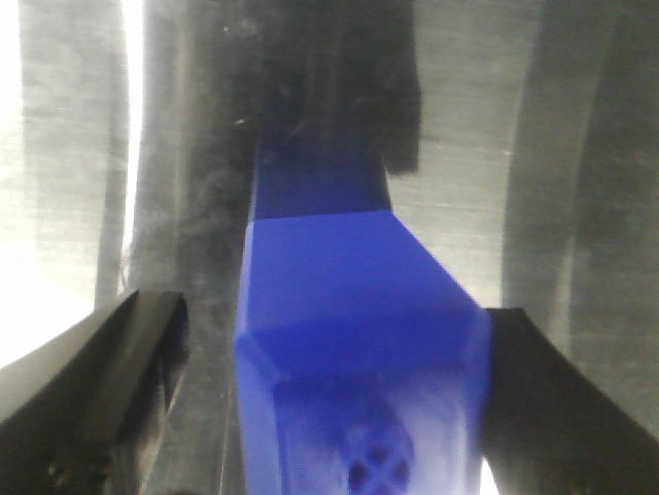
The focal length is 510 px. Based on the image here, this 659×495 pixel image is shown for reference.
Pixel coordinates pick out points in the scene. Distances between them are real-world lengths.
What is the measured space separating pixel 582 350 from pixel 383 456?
14.5 centimetres

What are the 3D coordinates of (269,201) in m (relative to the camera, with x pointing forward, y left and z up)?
(0.163, 0.015, 0.007)

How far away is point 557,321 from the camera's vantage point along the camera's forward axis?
0.621 ft

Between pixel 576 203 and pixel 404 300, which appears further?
pixel 576 203

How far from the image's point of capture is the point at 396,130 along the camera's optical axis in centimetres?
16.3

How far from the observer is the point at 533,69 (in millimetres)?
162

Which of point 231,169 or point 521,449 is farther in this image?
point 231,169

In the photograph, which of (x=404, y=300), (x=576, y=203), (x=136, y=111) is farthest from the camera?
(x=576, y=203)

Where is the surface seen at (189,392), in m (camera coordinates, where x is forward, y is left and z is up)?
(0.181, 0.045, -0.059)

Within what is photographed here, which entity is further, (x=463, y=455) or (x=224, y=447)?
(x=224, y=447)

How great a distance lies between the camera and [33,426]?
6.7cm

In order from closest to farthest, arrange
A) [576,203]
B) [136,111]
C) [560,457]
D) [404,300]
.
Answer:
[560,457]
[404,300]
[136,111]
[576,203]

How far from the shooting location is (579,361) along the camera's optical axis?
195 millimetres

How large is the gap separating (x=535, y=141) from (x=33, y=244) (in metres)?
0.166

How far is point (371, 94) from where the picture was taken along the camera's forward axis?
0.158 m

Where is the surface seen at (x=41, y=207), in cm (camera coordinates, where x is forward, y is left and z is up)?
(16.1, 8.6, 0.5)

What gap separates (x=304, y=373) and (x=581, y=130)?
0.454 feet

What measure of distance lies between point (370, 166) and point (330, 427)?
0.330 ft

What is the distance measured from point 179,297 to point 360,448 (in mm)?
52

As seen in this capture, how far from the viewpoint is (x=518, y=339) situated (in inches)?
3.72

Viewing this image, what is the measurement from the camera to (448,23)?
0.507 feet

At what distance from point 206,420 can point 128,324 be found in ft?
0.327

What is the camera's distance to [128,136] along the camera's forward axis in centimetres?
15.6
